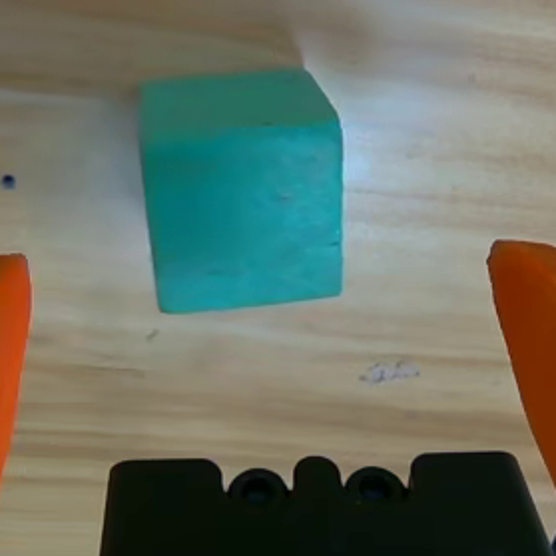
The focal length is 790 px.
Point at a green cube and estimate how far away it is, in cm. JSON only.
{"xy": [242, 148], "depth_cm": 15.4}
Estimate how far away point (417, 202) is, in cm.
20.8
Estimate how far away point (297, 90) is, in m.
0.17
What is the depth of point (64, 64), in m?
0.18
